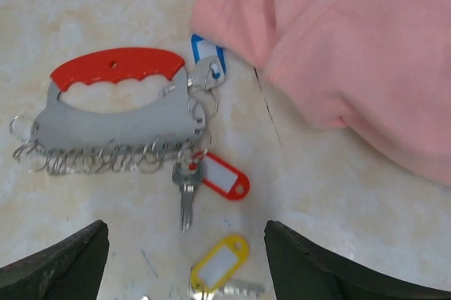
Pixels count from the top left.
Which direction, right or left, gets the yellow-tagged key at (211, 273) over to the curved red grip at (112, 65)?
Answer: Left.
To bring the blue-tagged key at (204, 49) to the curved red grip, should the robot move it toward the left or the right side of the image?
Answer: Left.
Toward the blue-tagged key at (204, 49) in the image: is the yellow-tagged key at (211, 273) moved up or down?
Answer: Up.
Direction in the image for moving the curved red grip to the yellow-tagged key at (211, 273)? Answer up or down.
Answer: Down.
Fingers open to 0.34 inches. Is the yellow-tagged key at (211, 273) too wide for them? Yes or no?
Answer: Yes.
